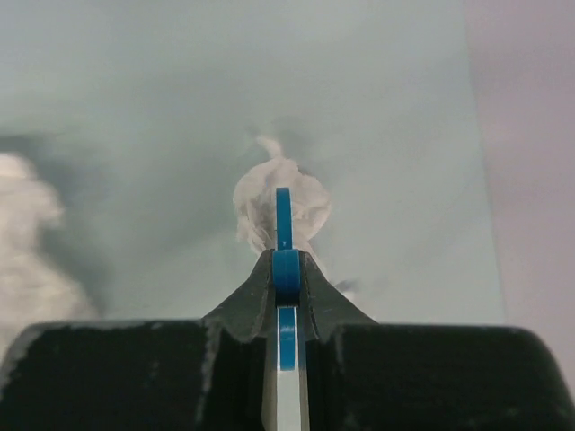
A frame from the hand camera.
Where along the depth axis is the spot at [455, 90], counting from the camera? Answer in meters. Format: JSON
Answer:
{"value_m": 0.366}
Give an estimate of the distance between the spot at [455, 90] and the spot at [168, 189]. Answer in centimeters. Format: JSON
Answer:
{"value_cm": 31.1}
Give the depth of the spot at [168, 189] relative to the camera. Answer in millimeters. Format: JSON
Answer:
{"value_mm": 224}
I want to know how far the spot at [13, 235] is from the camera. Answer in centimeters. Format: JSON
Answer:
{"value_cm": 18.5}
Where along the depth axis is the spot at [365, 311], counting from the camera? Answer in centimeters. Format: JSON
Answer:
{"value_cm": 32.8}
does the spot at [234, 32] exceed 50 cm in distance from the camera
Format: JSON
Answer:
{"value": false}
